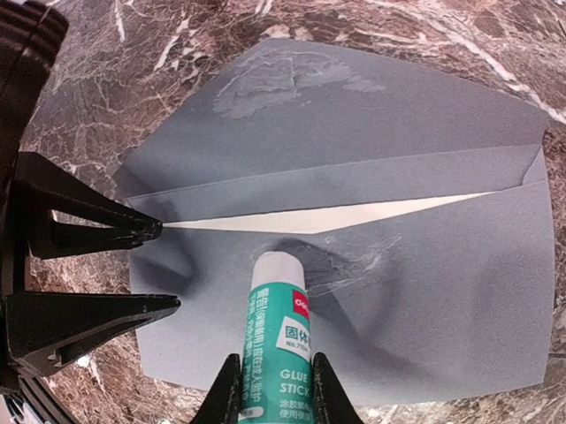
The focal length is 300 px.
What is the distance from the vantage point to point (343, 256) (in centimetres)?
12.5

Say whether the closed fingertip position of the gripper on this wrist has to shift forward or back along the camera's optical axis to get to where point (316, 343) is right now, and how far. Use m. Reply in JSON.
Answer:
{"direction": "forward", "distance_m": 0.033}

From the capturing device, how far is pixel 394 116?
0.12 m

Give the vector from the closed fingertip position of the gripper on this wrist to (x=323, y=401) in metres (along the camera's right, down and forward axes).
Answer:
(0.012, -0.004, -0.028)

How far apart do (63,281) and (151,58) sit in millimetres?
175

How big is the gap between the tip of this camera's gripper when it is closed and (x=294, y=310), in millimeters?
21

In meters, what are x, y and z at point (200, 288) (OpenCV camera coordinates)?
(-0.038, 0.038, 0.147)

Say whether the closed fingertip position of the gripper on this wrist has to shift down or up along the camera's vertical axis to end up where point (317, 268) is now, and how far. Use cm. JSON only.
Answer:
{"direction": "up", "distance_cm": 2.8}

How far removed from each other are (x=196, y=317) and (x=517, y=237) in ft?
0.52

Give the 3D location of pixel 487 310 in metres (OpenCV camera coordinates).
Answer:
(0.091, 0.042, 0.103)

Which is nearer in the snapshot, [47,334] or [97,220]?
[47,334]

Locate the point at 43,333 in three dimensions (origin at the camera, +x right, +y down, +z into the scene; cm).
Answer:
(-7.3, 3.8, 7.1)

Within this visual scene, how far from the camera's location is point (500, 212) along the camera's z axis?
0.338 feet

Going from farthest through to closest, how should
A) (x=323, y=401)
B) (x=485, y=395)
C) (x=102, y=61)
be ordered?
(x=102, y=61) → (x=485, y=395) → (x=323, y=401)

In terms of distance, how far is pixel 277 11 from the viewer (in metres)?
0.14

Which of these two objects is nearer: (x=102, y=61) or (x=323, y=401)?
(x=323, y=401)

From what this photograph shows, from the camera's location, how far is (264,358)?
8.3 cm

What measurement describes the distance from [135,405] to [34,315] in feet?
0.44

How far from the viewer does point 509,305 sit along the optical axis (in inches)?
3.91

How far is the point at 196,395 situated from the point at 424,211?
152 millimetres

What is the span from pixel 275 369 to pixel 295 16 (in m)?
0.16

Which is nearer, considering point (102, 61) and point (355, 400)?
point (355, 400)

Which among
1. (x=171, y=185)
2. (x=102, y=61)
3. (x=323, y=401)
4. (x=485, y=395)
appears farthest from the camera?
(x=102, y=61)

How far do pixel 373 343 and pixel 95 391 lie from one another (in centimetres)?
20.8

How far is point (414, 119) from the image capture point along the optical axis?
0.383ft

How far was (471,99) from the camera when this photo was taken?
108 millimetres

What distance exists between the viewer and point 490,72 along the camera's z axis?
4.12 inches
